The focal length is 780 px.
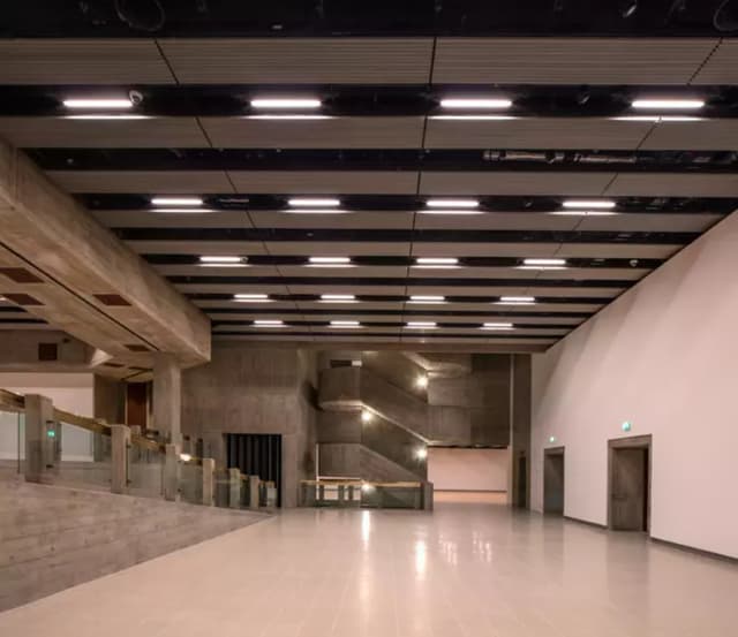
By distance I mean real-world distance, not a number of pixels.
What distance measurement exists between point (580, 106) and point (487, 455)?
3088cm

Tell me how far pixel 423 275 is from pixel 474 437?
57.3 feet

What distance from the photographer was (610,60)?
21.5ft

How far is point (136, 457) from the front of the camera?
11672mm

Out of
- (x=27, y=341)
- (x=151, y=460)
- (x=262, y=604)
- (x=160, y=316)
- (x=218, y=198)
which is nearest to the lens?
(x=262, y=604)

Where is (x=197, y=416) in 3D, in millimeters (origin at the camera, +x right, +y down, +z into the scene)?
(-4979, 2850, 22609)

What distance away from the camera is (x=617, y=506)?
51.7 ft

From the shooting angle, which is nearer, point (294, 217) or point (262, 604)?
point (262, 604)

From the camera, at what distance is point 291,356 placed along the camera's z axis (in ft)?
74.9

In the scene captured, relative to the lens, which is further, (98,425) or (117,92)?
(98,425)

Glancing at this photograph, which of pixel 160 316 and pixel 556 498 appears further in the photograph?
pixel 556 498

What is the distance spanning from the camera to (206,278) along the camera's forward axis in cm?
1502

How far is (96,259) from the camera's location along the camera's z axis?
440 inches

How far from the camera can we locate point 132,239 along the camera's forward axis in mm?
12195

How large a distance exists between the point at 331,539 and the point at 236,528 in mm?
5324

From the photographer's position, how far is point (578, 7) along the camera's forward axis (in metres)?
5.96

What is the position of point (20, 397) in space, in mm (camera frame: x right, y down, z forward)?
(-3897, 889, 8688)

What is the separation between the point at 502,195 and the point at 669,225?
2.79m

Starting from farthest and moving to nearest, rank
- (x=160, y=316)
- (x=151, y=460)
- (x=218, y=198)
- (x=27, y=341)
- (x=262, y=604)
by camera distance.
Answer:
(x=27, y=341), (x=160, y=316), (x=151, y=460), (x=218, y=198), (x=262, y=604)

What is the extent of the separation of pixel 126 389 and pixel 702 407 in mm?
20558

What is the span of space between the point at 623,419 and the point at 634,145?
7867 millimetres

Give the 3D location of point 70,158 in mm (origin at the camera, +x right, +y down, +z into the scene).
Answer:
(-3453, -1857, 9008)

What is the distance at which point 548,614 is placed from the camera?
6.46 metres
